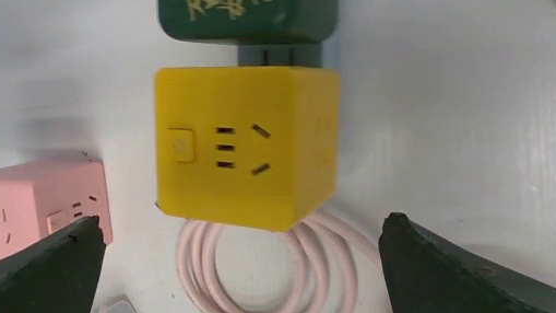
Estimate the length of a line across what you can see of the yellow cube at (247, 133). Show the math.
Actual span ≈ 5.8 cm
Opposite edges: (247, 67), (247, 225)
Span in pixels = 225 - 67 = 158 px
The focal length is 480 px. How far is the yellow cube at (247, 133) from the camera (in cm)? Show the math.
Depth = focal length * actual span / span in pixels = 480 * 5.8 / 158 = 17.6 cm
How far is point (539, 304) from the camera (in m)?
0.079
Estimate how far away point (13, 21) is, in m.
0.331
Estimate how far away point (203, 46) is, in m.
0.271
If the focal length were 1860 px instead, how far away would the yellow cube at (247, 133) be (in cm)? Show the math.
Depth = focal length * actual span / span in pixels = 1860 * 5.8 / 158 = 68.3 cm
